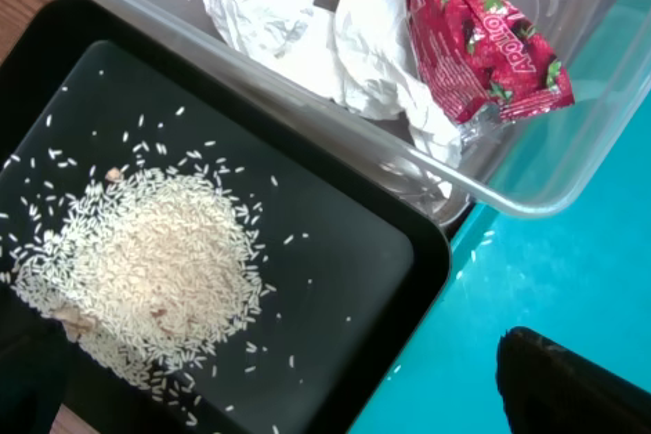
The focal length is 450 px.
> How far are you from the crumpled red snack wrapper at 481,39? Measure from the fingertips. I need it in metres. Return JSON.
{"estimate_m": 0.179}
